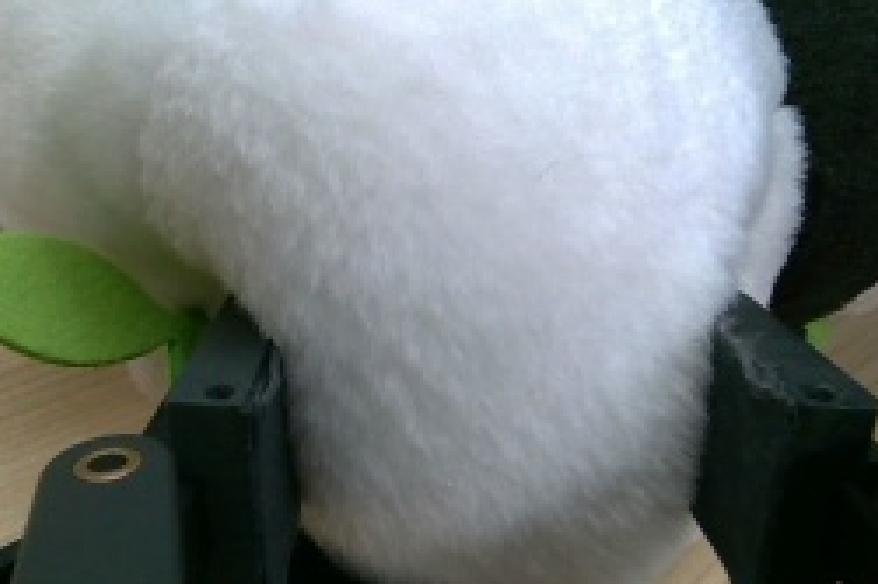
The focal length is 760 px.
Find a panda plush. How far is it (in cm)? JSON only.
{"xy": [473, 127], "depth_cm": 8.2}
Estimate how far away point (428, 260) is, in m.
0.08
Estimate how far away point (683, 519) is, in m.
0.09
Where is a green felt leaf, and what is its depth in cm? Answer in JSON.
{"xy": [36, 292], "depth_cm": 10.1}
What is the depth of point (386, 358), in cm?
8.3
